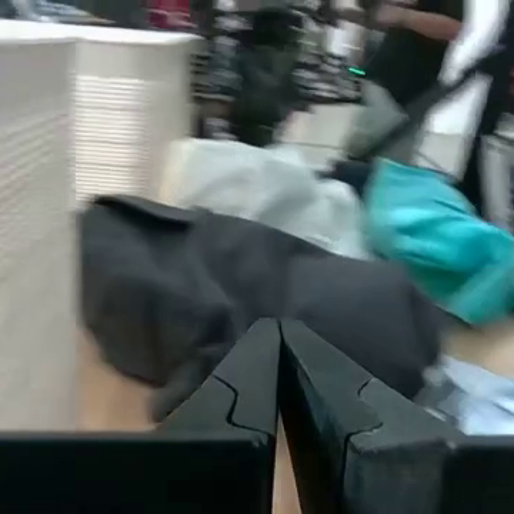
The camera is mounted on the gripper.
If you stood in front of the camera looking at it, would the teal garment at (459, 254) be on your right?
no
To bring the teal garment at (459, 254) to the middle of the view, should the viewport pan right or left?
right
